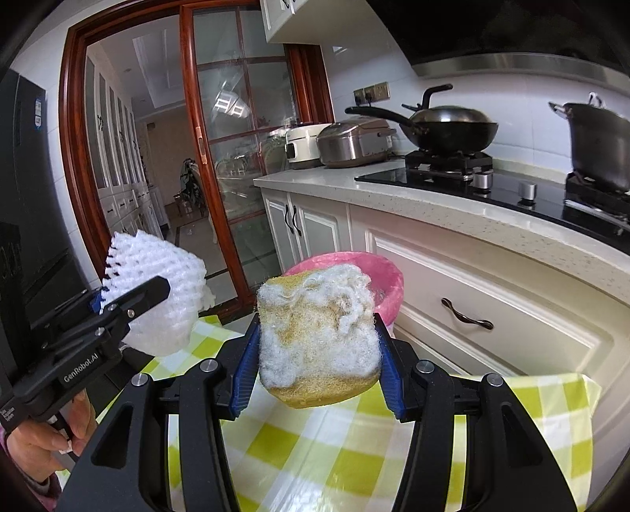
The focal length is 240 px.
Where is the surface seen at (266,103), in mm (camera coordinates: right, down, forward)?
(-307, -967, 1253)

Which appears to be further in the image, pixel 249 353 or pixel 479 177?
pixel 479 177

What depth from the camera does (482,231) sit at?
300 mm

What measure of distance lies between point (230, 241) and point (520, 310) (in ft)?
4.580

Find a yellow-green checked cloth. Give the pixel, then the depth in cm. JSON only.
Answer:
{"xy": [354, 464], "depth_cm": 21.0}

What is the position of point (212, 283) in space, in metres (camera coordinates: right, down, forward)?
(-0.906, 0.201, 1.985)

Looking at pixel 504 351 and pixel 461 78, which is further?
pixel 461 78

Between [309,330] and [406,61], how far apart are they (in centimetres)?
119.4

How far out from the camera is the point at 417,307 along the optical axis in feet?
1.758

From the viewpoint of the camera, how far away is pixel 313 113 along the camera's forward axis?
1360mm

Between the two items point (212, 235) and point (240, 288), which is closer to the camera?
point (240, 288)

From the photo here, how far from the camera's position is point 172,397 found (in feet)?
0.207

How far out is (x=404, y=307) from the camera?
0.584 meters

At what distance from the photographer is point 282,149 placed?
1421 millimetres

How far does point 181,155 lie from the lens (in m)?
4.342

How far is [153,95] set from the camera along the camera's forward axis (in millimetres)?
2683

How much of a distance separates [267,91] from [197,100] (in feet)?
1.477

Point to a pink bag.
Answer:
[388,284]

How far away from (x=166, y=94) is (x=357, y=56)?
4050mm
